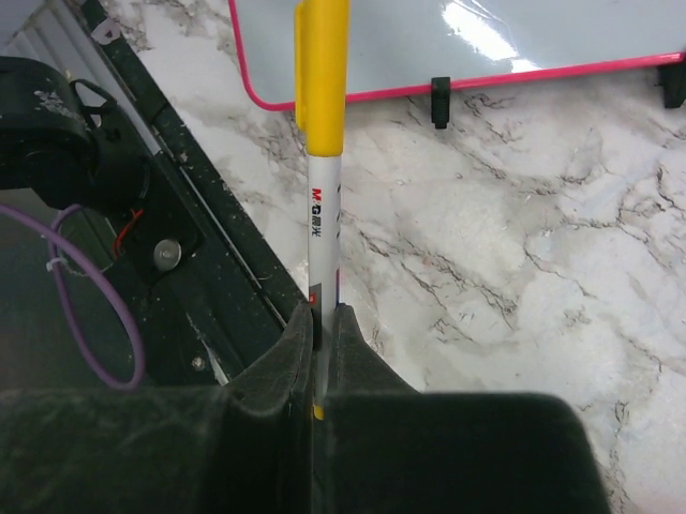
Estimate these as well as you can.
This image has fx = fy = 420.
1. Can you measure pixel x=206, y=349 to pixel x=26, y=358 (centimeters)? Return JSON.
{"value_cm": 20.9}
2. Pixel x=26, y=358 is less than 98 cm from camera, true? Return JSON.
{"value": true}
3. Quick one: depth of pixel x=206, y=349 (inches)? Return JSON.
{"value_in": 13.8}
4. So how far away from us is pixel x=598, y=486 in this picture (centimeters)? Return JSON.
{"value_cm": 3.2}
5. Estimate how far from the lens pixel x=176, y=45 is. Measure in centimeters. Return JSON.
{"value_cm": 42.1}
